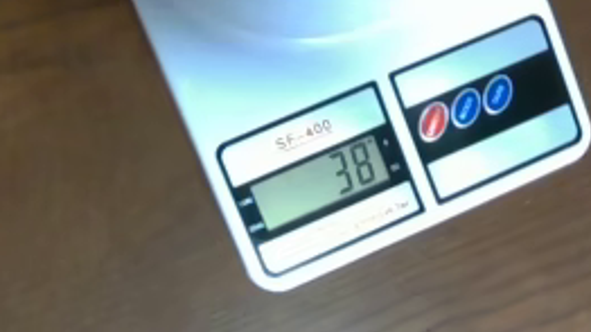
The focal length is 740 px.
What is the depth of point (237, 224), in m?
0.279
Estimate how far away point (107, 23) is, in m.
0.297
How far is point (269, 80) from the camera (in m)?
0.279
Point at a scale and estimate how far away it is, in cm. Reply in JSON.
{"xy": [375, 84], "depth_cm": 28.5}
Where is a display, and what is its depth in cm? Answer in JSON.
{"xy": [343, 170], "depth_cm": 28.5}
